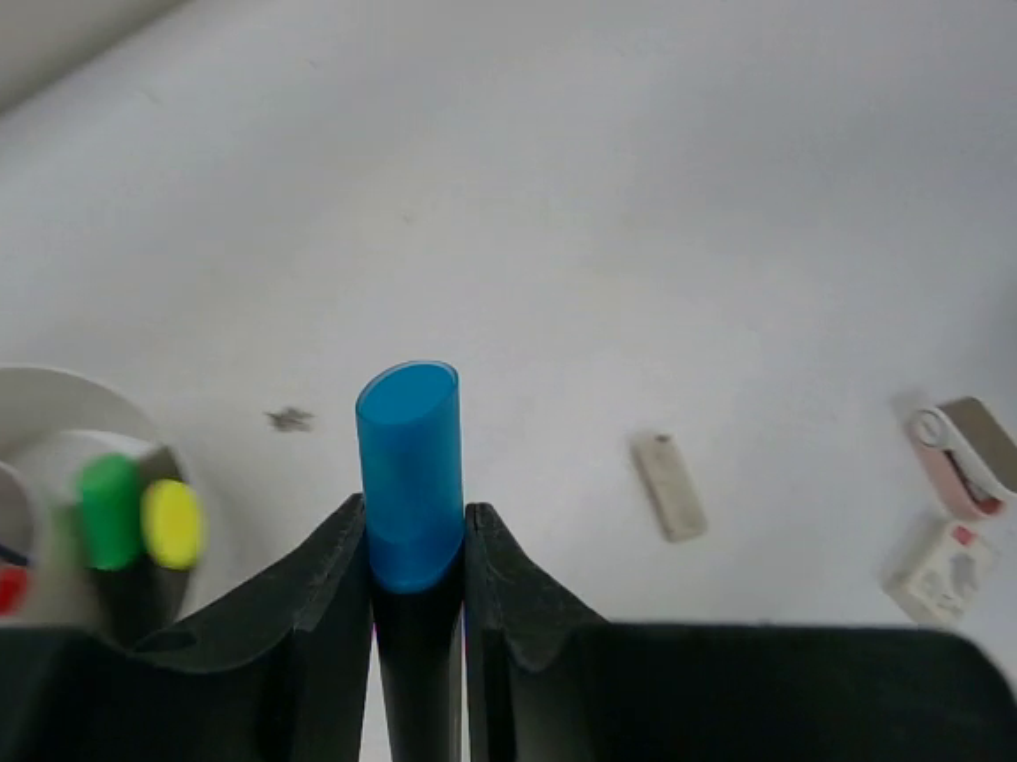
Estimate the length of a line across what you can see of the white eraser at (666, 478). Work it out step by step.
True span: about 5.6 cm
Edges: (650, 437), (690, 539)
Span in pixels = sqrt((690 - 650)^2 + (539 - 437)^2) = 110 px
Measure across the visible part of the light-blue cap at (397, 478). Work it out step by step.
True span: about 1.6 cm
Edges: (362, 480), (460, 475)
Span in pixels = sqrt((460 - 362)^2 + (480 - 475)^2) = 98 px
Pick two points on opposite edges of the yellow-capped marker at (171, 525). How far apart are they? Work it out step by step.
True span: about 1.8 cm
Edges: (142, 525), (204, 525)
Span in pixels = 204 - 142 = 62 px
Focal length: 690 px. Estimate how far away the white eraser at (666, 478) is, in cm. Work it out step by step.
Depth = focal length * true span / span in pixels = 690 * 5.6 / 110 = 35.1 cm
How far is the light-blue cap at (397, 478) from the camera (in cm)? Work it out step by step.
Depth = focal length * true span / span in pixels = 690 * 1.6 / 98 = 11.3 cm
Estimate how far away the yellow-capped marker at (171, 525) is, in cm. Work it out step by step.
Depth = focal length * true span / span in pixels = 690 * 1.8 / 62 = 20.0 cm
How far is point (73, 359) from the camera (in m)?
0.36
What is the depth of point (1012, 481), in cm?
34.0
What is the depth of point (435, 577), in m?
0.12
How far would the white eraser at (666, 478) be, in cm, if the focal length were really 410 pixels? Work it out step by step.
Depth = focal length * true span / span in pixels = 410 * 5.6 / 110 = 20.9 cm
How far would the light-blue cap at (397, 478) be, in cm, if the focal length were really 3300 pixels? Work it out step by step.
Depth = focal length * true span / span in pixels = 3300 * 1.6 / 98 = 53.9 cm
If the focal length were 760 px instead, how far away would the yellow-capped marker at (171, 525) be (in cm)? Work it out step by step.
Depth = focal length * true span / span in pixels = 760 * 1.8 / 62 = 22.1 cm
